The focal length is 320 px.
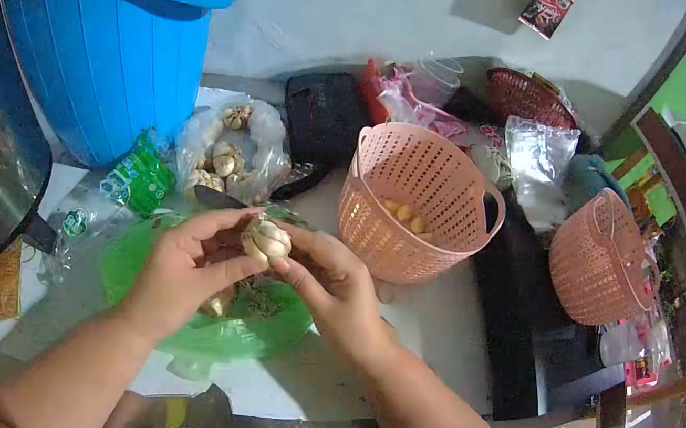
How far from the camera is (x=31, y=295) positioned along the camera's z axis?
0.236 m

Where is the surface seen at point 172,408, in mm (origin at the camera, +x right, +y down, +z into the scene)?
(-166, 192, 246)

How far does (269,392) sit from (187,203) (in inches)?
9.13

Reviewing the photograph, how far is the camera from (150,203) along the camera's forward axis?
0.345 m

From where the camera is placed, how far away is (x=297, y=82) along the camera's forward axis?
49.5cm

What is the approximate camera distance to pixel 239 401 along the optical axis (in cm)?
26.8

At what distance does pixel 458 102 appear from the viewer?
0.484m

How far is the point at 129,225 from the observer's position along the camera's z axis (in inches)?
13.04

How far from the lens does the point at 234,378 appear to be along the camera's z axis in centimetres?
27.9

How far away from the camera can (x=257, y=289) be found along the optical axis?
12.88 inches

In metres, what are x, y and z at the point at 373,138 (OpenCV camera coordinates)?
(0.039, -0.093, 0.392)

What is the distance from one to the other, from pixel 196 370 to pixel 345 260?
0.616 feet

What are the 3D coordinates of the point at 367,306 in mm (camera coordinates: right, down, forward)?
(22, 77, 265)

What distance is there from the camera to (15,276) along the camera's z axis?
0.723 feet

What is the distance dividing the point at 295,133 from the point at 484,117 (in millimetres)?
306
